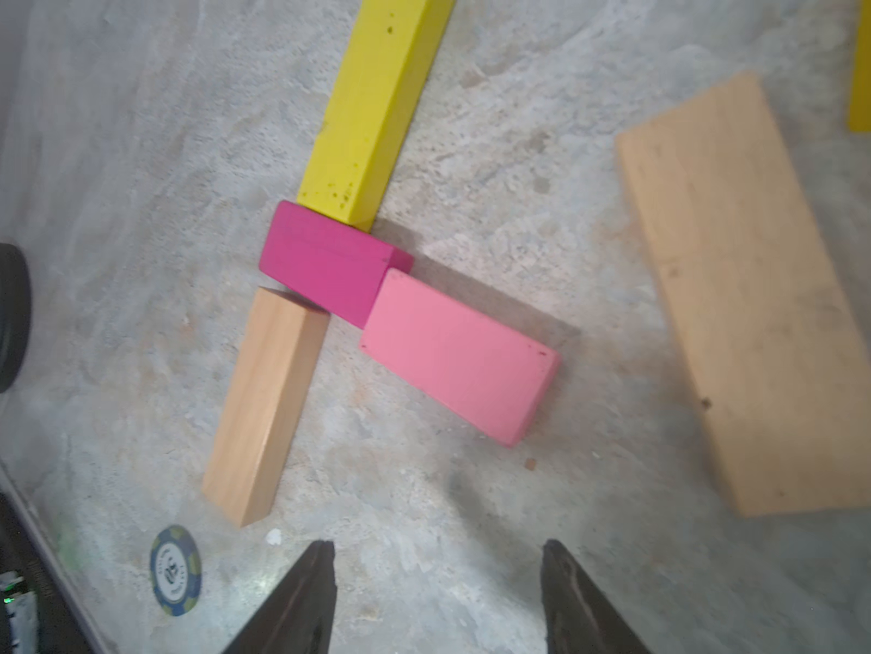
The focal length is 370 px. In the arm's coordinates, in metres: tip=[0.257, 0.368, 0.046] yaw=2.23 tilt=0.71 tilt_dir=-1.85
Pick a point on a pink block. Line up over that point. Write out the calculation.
Pink block: at (458, 357)
Spot straight below the gripper: (476, 518)
Offset right in the picture ≈ 0.001 m
Offset up in the picture ≈ 0.049 m
Picture right, in the arm's axes = (cos(yaw), sin(yaw)) = (cos(2.23), sin(2.23)) = (-0.612, 0.790)
Picture up, in the arm's axes = (-sin(yaw), cos(yaw)) = (-0.790, -0.612)
Move = offset right × picture right + offset up × picture up = 0.001 × (-0.612, 0.790) + 0.049 × (-0.790, -0.612) = (-0.039, -0.029) m
Goal = tip + move = (0.257, 0.368) + (-0.039, -0.029) = (0.218, 0.339) m
Length of the move = √((-0.039)² + (-0.029)²) = 0.049 m
Lined up before moving (within 0.02 m)? 0.049 ≥ 0.02, so no
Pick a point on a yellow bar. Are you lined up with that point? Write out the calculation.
Yellow bar: at (373, 108)
Spot straight below the gripper: (476, 518)
Offset right in the picture ≈ -0.031 m
Offset up in the picture ≈ 0.132 m
Picture right, in the arm's axes = (cos(yaw), sin(yaw)) = (cos(2.23), sin(2.23)) = (-0.612, 0.790)
Picture up, in the arm's axes = (-sin(yaw), cos(yaw)) = (-0.790, -0.612)
Move = offset right × picture right + offset up × picture up = -0.031 × (-0.612, 0.790) + 0.132 × (-0.790, -0.612) = (-0.085, -0.105) m
Goal = tip + move = (0.257, 0.368) + (-0.085, -0.105) = (0.172, 0.263) m
Length of the move = √((-0.085)² + (-0.105)²) = 0.135 m
Lined up (within 0.02 m)? 0.135 ≥ 0.02, so no
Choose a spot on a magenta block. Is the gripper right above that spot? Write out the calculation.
Magenta block: at (331, 263)
Spot straight below the gripper: (476, 518)
Offset right in the picture ≈ -0.050 m
Offset up in the picture ≈ 0.082 m
Picture right, in the arm's axes = (cos(yaw), sin(yaw)) = (cos(2.23), sin(2.23)) = (-0.612, 0.790)
Picture up, in the arm's axes = (-sin(yaw), cos(yaw)) = (-0.790, -0.612)
Move = offset right × picture right + offset up × picture up = -0.050 × (-0.612, 0.790) + 0.082 × (-0.790, -0.612) = (-0.034, -0.090) m
Goal = tip + move = (0.257, 0.368) + (-0.034, -0.090) = (0.223, 0.278) m
Length of the move = √((-0.034)² + (-0.090)²) = 0.096 m
Lined up (within 0.02 m)? 0.096 ≥ 0.02, so no
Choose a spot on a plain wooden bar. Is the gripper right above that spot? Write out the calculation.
Plain wooden bar: at (265, 405)
Spot straight below the gripper: (476, 518)
Offset right in the picture ≈ -0.085 m
Offset up in the picture ≈ 0.033 m
Picture right, in the arm's axes = (cos(yaw), sin(yaw)) = (cos(2.23), sin(2.23)) = (-0.612, 0.790)
Picture up, in the arm's axes = (-sin(yaw), cos(yaw)) = (-0.790, -0.612)
Move = offset right × picture right + offset up × picture up = -0.085 × (-0.612, 0.790) + 0.033 × (-0.790, -0.612) = (0.026, -0.087) m
Goal = tip + move = (0.257, 0.368) + (0.026, -0.087) = (0.283, 0.281) m
Length of the move = √(0.026² + (-0.087)²) = 0.091 m
Lined up (within 0.02 m)? 0.091 ≥ 0.02, so no
